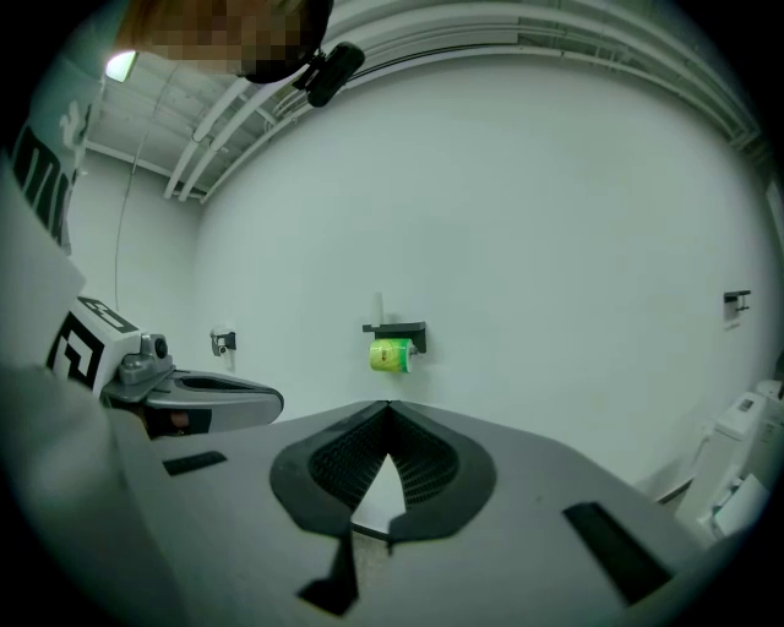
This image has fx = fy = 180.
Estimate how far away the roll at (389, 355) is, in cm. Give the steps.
True size ≈ 11.7 cm
Edge pixels: (370, 355), (413, 355)
Apparent size = 413 - 370 = 43 px
Depth = focal length · true size / apparent size = 180 · 11.7 / 43 = 49.0 cm
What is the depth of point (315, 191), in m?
0.773
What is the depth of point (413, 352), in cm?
51.2
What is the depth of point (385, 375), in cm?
60.0
